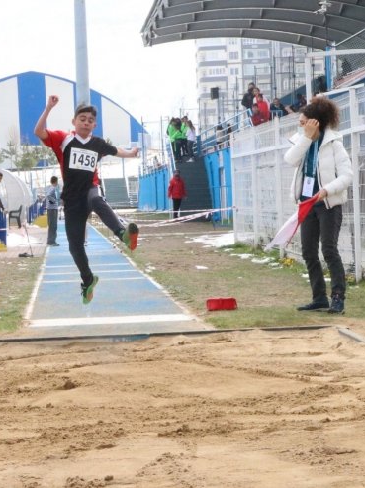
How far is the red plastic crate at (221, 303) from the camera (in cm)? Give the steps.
Endpoints: (205, 304), (237, 303)
True span ≈ 34.3 cm
Apparent span = sqrt((237 - 205)^2 + (304 - 303)^2) = 32 px
Focal length ≈ 960 px
Depth = focal length * true span / apparent span = 960 * 34.3 / 32 = 1029.0 cm
